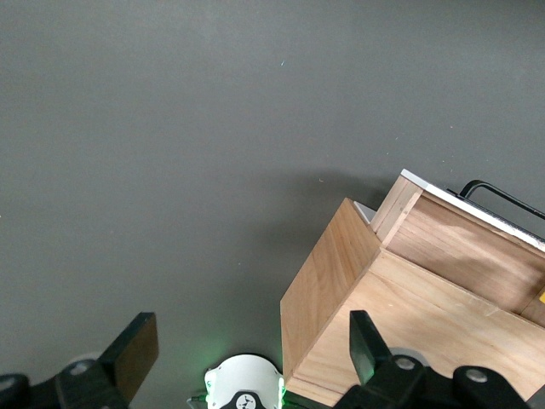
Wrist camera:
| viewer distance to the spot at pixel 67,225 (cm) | 60.9 |
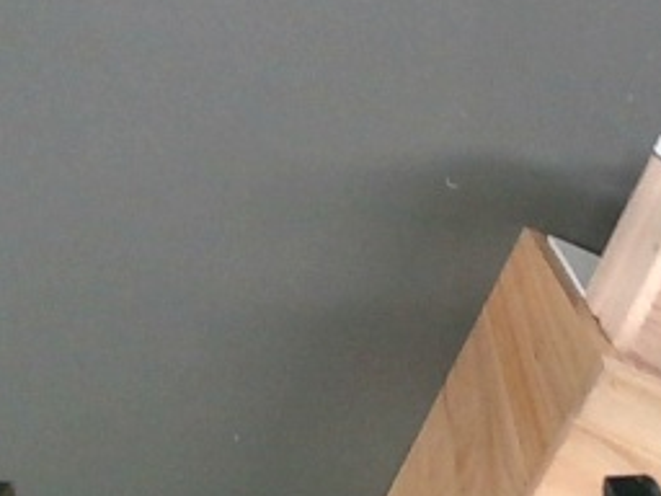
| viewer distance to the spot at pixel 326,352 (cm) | 67.2 |
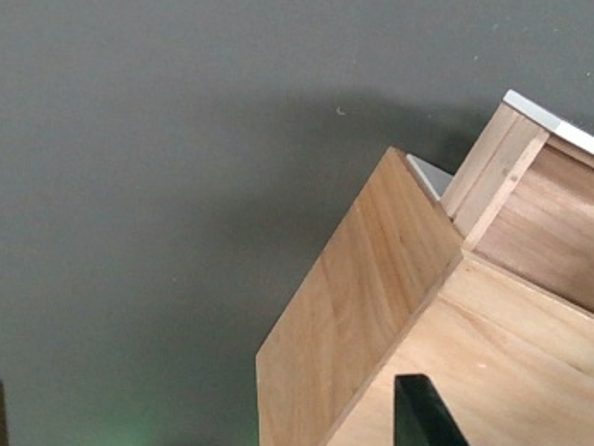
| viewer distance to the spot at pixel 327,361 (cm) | 52.6 |
